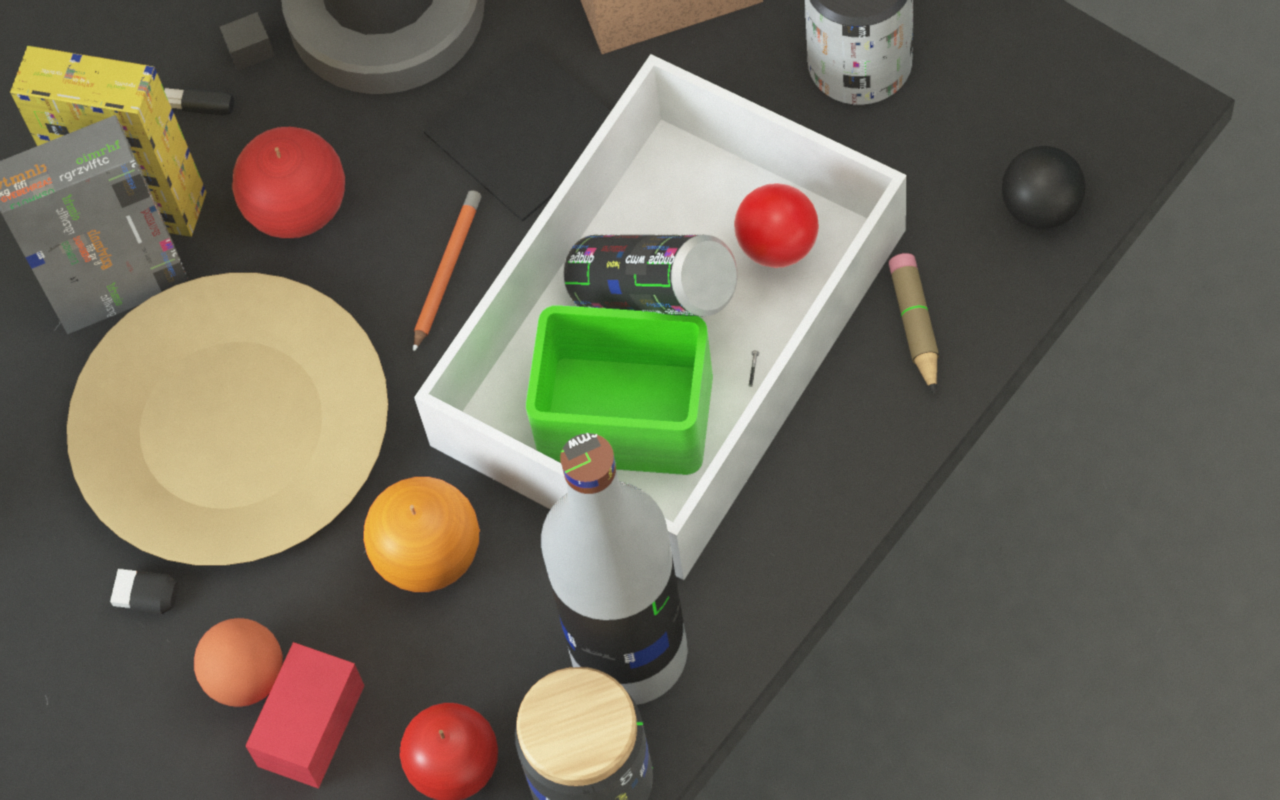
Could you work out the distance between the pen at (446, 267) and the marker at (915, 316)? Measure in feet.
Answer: about 1 ft
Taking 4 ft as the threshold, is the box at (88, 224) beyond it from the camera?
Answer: yes
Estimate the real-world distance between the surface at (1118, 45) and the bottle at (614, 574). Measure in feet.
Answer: about 2 ft
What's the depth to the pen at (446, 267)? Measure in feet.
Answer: about 7 ft
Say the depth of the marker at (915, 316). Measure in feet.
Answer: about 7 ft
